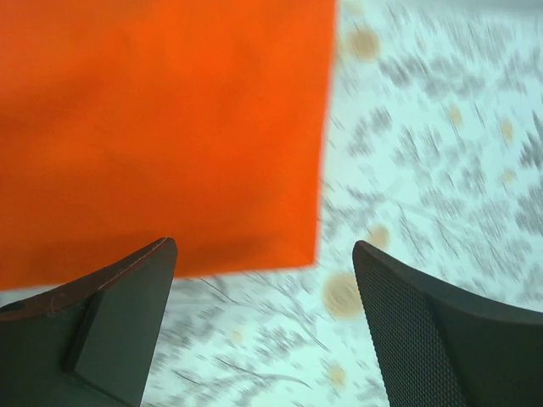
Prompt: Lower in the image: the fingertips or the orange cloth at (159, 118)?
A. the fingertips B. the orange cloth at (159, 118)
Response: A.

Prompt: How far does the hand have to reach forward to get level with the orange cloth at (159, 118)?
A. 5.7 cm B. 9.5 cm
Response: B.

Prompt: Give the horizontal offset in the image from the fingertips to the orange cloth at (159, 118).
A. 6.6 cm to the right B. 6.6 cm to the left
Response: B.

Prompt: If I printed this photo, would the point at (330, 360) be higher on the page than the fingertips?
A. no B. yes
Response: A.

